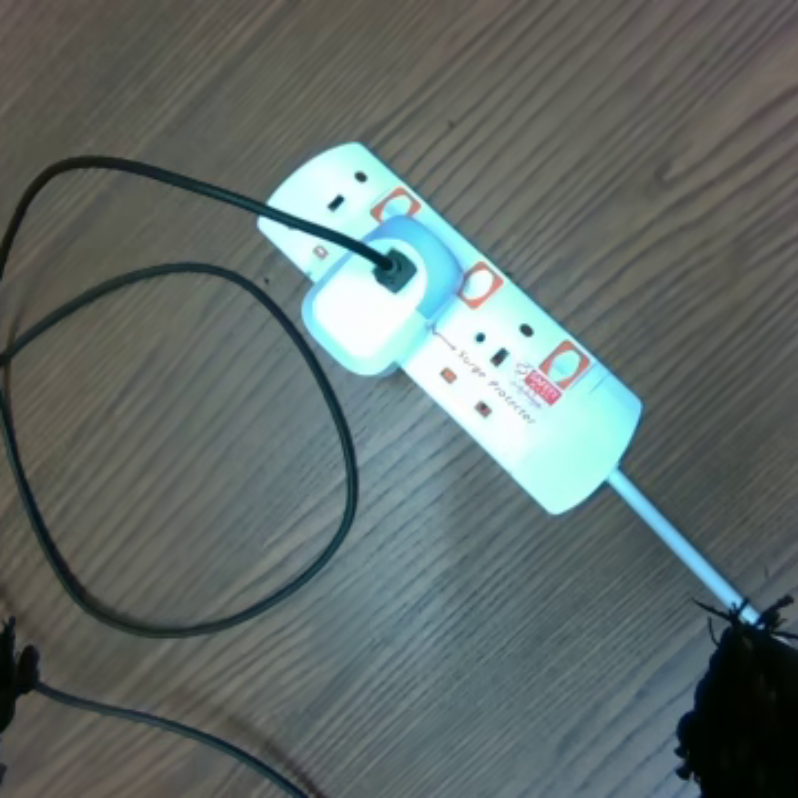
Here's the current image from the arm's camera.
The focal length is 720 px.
is the socket strip at pixel (515, 380) on the gripper's right side
(yes/no)
Answer:
yes
Distance from the jaw tips to the socket strip at pixel (515, 380) along the approach axis (millimeters)? A rough figure will do.
Answer:
230 millimeters
